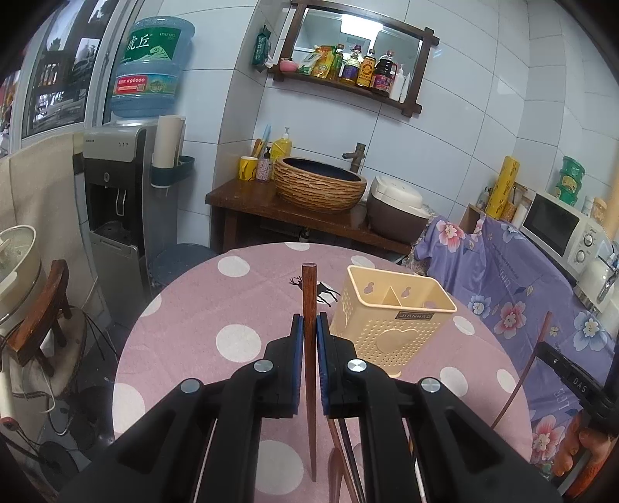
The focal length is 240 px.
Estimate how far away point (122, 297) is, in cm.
80.6
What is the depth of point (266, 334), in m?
0.356
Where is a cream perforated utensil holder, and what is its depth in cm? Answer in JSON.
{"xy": [387, 313], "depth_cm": 23.8}
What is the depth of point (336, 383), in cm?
6.7
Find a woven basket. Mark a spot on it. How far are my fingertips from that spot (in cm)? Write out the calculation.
Where the fingertips would meet: pixel (309, 321), depth ≈ 13.1 cm
Woven basket: pixel (312, 191), depth ≈ 80.6 cm
Forward = object depth - fingertip depth = 80.6 - 13.1 = 67.5 cm
Right of the fingertips ≈ 0.9 cm
Down from the fingertips ≈ -27.3 cm
Distance = √(forward² + right² + down²) = √(67.5² + 0.9² + (-27.3)²) = 72.8 cm
